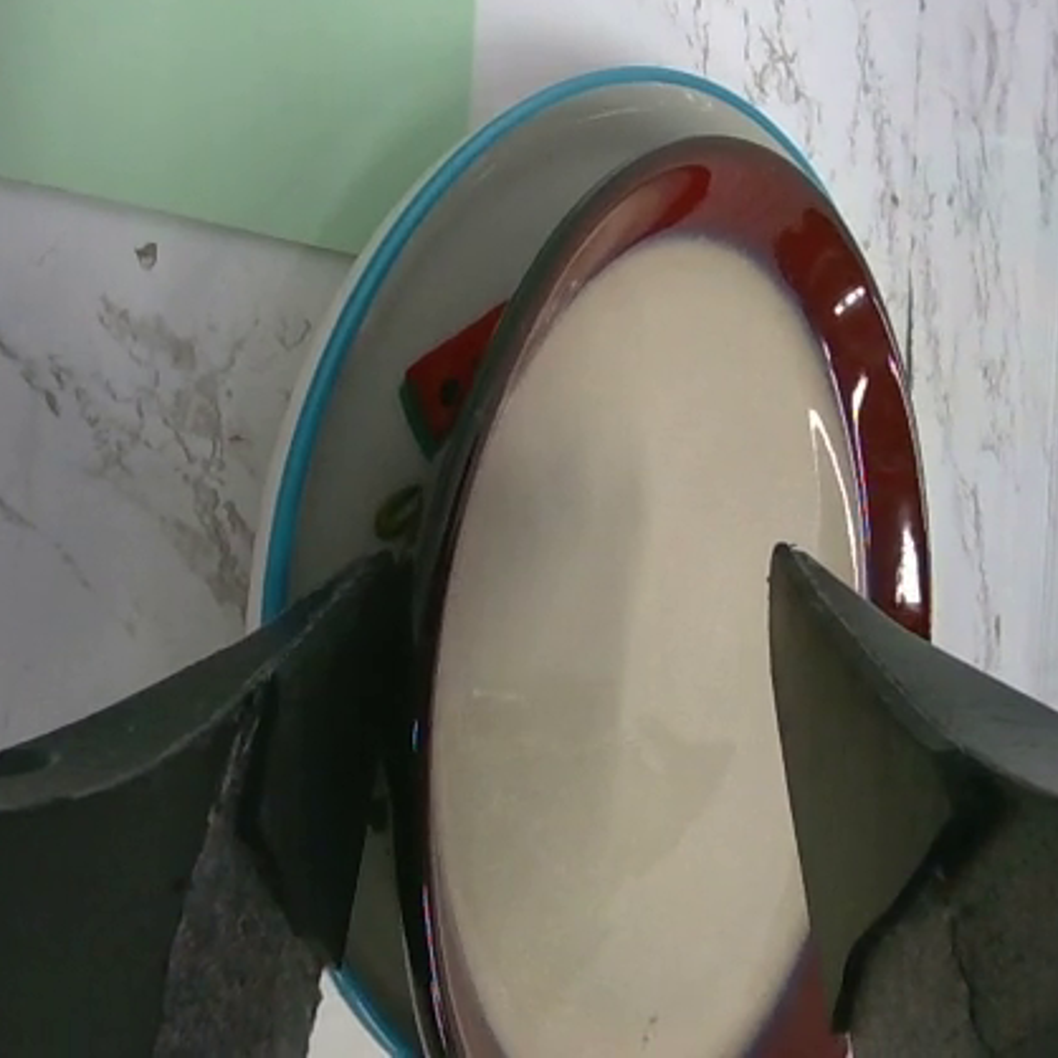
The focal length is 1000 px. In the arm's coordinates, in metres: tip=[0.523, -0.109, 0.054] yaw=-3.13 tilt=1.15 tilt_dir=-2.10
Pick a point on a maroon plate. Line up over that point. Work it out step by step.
Maroon plate: pixel (730, 191)
Going straight down, the gripper lands at: (501, 570)
Gap right in the image ≈ 0.049 m
Gap up in the image ≈ 0.069 m
Image right, in the arm's axes = (cos(yaw), sin(yaw)) = (cos(-3.13), sin(-3.13)) = (-1.000, -0.012)
Image up, in the arm's axes = (-sin(yaw), cos(yaw)) = (0.012, -1.000)
Move = gap right * image right + gap up * image up = 0.049 * (-1.000, -0.012) + 0.069 * (0.012, -1.000) = (-0.048, -0.070) m
Target = tip + move = (0.523, -0.109) + (-0.048, -0.070) = (0.475, -0.179) m
Distance to move = sqrt((-0.048)^2 + (-0.070)^2) = 0.085 m
Lined up before the move (within 0.02 m)? 0.085 >= 0.02, so no
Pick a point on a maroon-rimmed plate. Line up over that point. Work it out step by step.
Maroon-rimmed plate: pixel (684, 406)
Going straight down, the gripper lands at: (501, 570)
Gap right in the image ≈ 0.051 m
Gap up in the image ≈ 0.028 m
Image right, in the arm's axes = (cos(yaw), sin(yaw)) = (cos(-3.13), sin(-3.13)) = (-1.000, -0.012)
Image up, in the arm's axes = (-sin(yaw), cos(yaw)) = (0.012, -1.000)
Move = gap right * image right + gap up * image up = 0.051 * (-1.000, -0.012) + 0.028 * (0.012, -1.000) = (-0.051, -0.029) m
Target = tip + move = (0.523, -0.109) + (-0.051, -0.029) = (0.472, -0.138) m
Distance to move = sqrt((-0.051)^2 + (-0.029)^2) = 0.059 m
Lined up before the move (within 0.02 m)? 0.059 >= 0.02, so no
